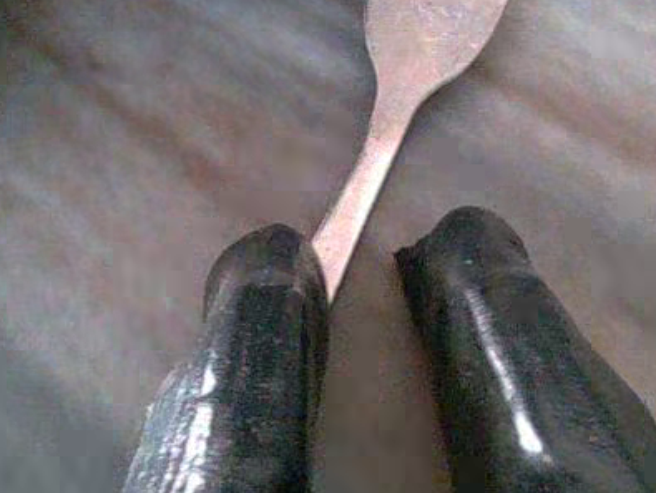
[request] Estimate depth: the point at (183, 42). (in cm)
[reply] Roughly 12.6 cm.
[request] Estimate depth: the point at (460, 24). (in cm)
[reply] Roughly 12.8 cm.
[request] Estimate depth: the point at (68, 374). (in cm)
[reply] Roughly 10.1 cm.
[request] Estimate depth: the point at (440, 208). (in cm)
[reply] Roughly 11.2 cm.
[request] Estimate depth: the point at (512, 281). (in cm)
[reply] Roughly 7.6 cm.
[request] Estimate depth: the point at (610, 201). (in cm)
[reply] Roughly 11.3 cm.
